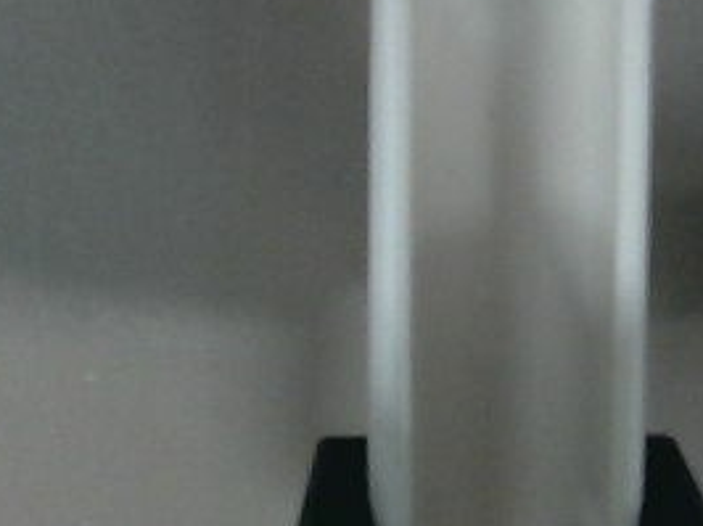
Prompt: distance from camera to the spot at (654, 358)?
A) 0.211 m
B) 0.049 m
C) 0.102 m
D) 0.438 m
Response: A

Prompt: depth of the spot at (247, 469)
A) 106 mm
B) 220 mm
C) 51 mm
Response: B

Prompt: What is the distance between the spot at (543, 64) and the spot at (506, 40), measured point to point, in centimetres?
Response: 0.5 cm

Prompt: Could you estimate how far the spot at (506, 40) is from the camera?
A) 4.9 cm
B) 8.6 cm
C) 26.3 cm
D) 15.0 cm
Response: D

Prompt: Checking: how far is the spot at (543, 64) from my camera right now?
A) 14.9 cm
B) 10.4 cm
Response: A

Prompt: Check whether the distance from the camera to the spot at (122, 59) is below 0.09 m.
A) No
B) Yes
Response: A

